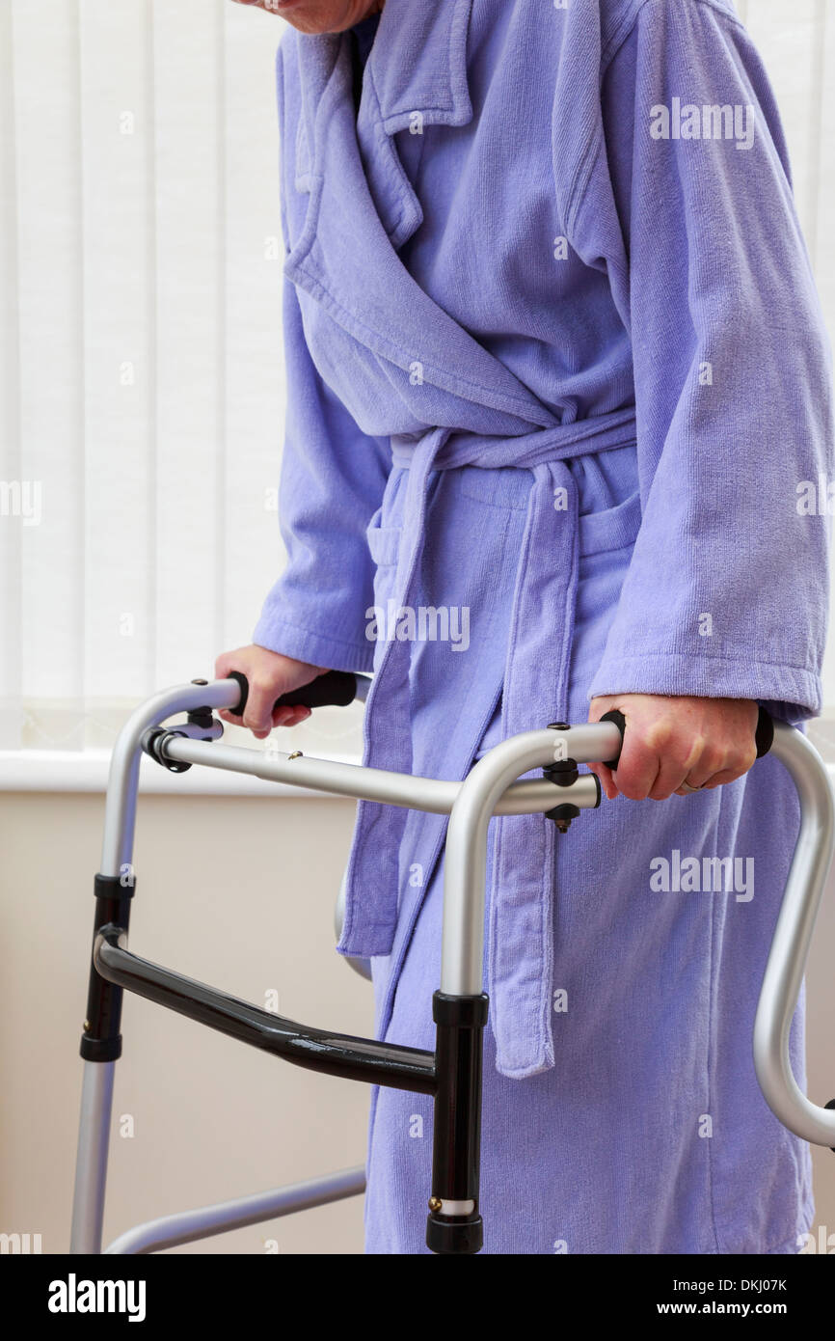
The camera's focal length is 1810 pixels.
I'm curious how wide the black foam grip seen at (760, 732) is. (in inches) 1.4 in
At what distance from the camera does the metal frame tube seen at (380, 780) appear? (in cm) 124.5 cm
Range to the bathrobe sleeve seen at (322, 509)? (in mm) 1671 mm
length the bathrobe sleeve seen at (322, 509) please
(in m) 0.566 m
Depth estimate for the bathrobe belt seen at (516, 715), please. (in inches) 53.3 in
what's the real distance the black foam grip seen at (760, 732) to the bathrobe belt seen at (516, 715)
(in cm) 19.3 cm
